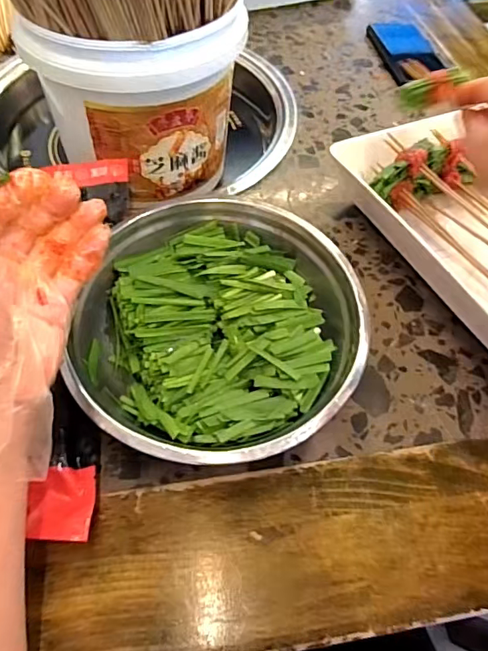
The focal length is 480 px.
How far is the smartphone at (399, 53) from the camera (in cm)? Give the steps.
Opposite edges: (371, 24), (408, 81)
Actual span across the view ≈ 9.8 cm
Apparent span = √((408 - 371)² + (81 - 24)²) = 68 px
Depth = focal length × actual span / apparent span = 480 × 9.8 / 68 = 69.2 cm
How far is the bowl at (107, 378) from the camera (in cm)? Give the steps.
Opposite edges: (68, 335), (370, 335)
Actual span across the view ≈ 23.0 cm
Apparent span = 370 - 68 = 302 px
Depth = focal length × actual span / apparent span = 480 × 23.0 / 302 = 36.6 cm
